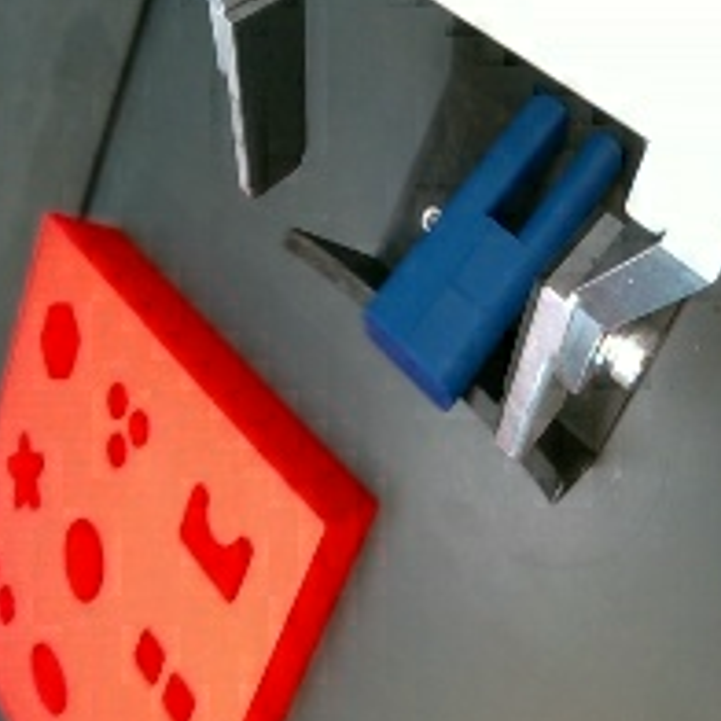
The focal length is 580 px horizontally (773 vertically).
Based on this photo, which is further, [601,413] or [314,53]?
[314,53]

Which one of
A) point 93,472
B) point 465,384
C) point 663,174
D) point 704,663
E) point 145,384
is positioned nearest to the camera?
point 663,174

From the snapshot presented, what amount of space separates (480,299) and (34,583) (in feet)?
0.995

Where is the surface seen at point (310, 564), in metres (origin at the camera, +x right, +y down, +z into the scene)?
(-0.021, 0.066, 0.244)

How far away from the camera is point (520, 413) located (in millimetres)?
129

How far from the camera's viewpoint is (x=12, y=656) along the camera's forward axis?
1.160 feet

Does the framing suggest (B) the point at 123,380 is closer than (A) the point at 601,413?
No

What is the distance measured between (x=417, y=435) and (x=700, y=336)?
0.120 m

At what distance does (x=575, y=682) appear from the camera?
0.779 feet

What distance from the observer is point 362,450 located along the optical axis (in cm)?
28.8

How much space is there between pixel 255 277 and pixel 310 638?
148mm

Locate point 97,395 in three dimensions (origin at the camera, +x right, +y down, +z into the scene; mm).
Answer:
(-145, 15, 312)

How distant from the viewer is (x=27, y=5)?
1.128 feet

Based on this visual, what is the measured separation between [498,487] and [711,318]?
96 millimetres

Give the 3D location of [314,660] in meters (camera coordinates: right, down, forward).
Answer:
(-0.024, 0.120, 0.301)

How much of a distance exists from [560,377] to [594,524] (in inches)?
5.42

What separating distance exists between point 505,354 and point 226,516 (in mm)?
137

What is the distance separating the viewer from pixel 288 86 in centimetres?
16.6

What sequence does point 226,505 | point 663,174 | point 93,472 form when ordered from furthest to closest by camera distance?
1. point 93,472
2. point 226,505
3. point 663,174

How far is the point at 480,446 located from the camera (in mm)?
259

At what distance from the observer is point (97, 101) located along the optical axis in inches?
14.57

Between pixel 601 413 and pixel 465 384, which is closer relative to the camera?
pixel 465 384

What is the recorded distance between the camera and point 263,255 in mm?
320
